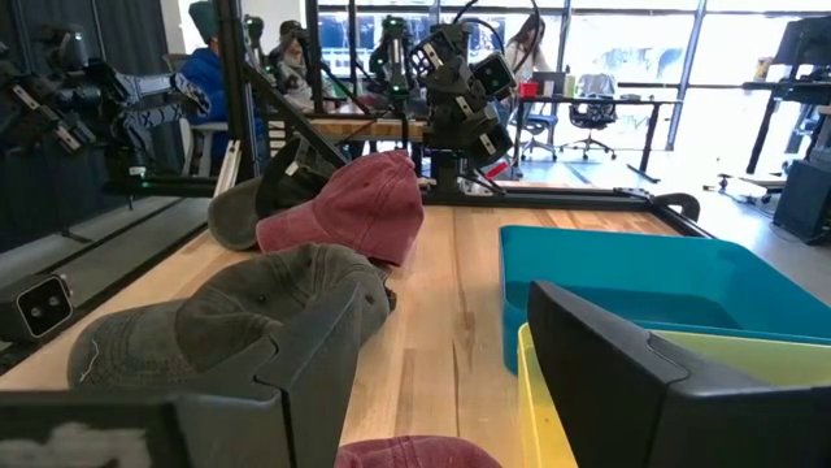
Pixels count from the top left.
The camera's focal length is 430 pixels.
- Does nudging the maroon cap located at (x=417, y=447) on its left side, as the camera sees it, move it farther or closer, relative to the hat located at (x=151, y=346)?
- Farther
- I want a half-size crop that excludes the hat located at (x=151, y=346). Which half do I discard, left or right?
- Left
